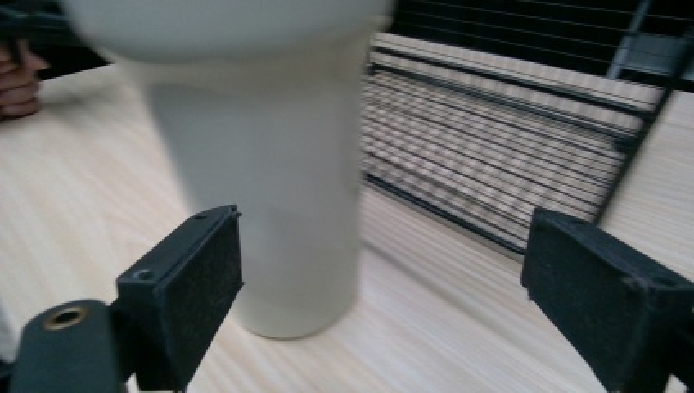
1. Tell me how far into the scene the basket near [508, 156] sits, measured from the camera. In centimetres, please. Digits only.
31
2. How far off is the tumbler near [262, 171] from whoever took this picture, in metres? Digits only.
0.12
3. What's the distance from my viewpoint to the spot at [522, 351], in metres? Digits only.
0.17
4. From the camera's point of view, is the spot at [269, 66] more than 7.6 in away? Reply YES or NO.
NO.
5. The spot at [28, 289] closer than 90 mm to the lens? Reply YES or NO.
NO.
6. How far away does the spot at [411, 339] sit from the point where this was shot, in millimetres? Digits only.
178
